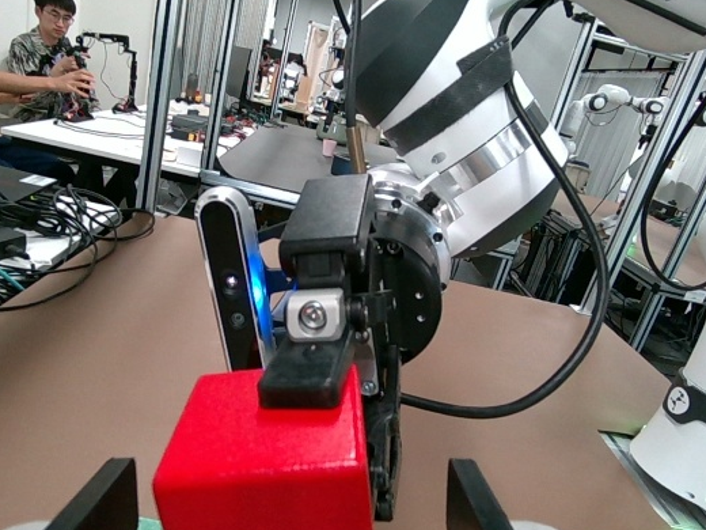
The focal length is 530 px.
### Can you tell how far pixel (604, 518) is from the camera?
653 mm.

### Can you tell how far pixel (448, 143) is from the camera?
365 mm.

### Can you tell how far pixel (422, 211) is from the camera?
361 mm.

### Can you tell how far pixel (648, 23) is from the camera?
422 mm.

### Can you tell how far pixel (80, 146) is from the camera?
2114 mm.

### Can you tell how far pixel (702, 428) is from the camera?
716 mm.

